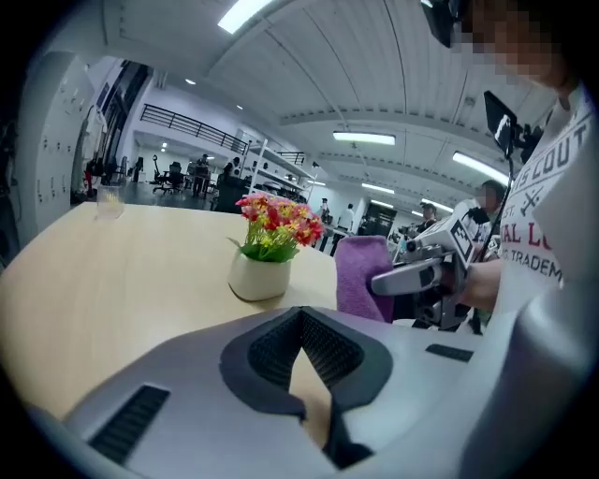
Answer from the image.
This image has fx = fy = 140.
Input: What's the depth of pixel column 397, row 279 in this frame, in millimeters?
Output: ~135 millimeters
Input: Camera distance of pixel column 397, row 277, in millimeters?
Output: ~136 millimeters
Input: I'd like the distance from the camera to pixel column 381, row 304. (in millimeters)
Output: ~140 millimeters
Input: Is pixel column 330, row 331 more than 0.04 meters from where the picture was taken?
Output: Yes
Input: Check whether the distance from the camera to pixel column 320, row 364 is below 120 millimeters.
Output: Yes
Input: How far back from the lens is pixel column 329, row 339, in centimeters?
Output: ~7.1 centimeters
